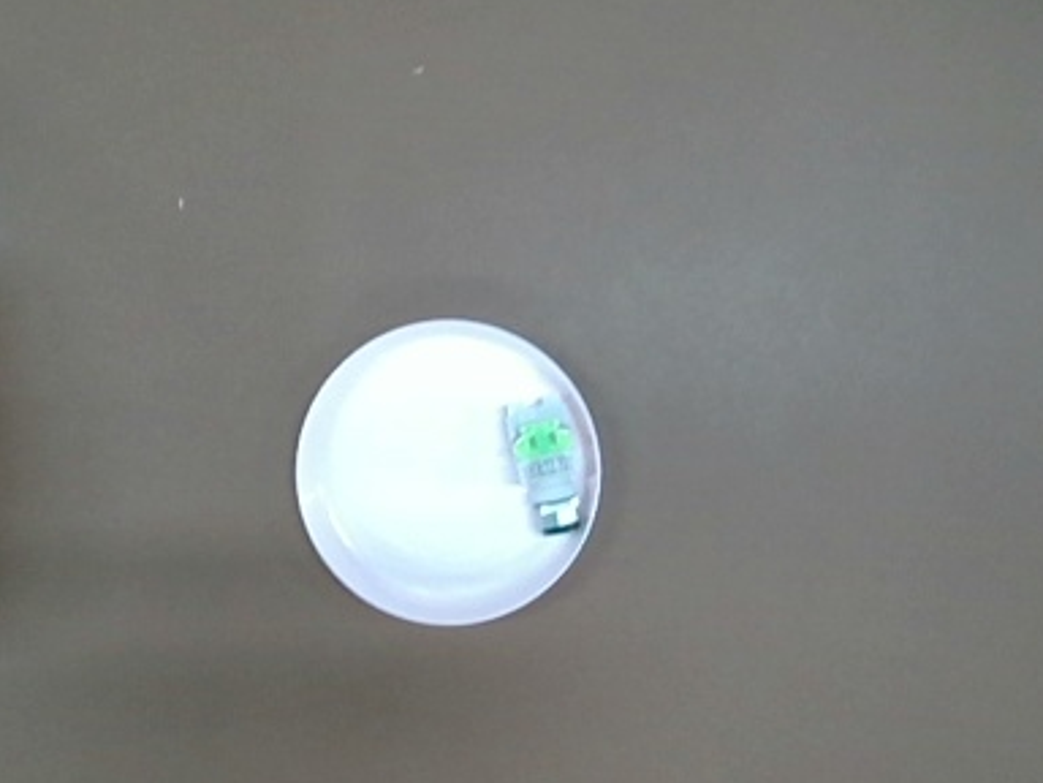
measured depth of the pink plate (mm): 649
the pink plate width, estimated (mm): 185
